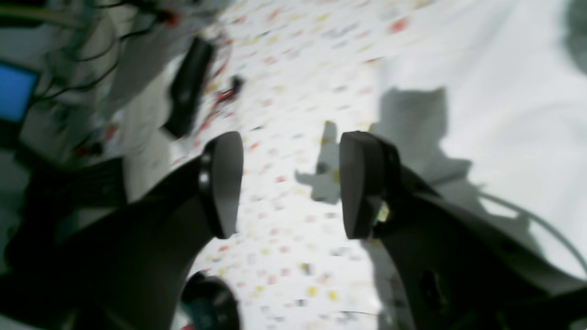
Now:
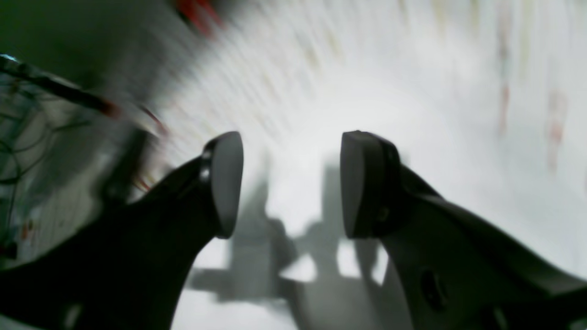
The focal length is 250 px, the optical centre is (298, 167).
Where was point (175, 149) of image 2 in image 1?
[240, 56]
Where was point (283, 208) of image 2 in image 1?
[346, 114]
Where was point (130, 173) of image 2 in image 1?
[200, 78]
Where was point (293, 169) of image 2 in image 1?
[360, 76]
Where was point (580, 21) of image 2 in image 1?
out of view
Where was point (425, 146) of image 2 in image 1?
[515, 50]
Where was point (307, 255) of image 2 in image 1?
hidden
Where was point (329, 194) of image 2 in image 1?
[394, 101]
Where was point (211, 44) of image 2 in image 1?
out of view
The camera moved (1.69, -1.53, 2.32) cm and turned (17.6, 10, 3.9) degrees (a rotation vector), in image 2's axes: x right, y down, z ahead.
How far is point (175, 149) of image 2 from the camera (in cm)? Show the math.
Same point in image 1: (240, 56)
Lens distortion: small
With the camera's turn undone = (240, 56) rotated by (-17.6, -10, -3.9) degrees = (193, 141)
Disparity in x = 193 − 175 = 18 px
Pixels from centre = 193 − 298 = -105 px
Depth = (focal length × move right − pixels from centre × move ahead) / disparity = (250 × 1.69 − (-105) × 2.32) / 18 = (422.5 − (-243.6)) / 18 = 666.1 / 18 = 37.0 cm
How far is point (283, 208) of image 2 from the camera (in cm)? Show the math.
Same point in image 1: (346, 114)
Lens distortion: small
With the camera's turn undone = (346, 114) rotated by (-17.6, -10, -3.9) degrees = (300, 190)
Disparity in y = 190 − 208 = -18 px
Pixels from centre = 190 − 167 = 23 px
Depth = (focal length × move down − pixels from centre × move ahead) / disparity = (250 × (-1.53) − 23 × 2.32) / (-18) = (-382.5 − 53.36) / (-18) = -435.86 / (-18) = 24.2 cm
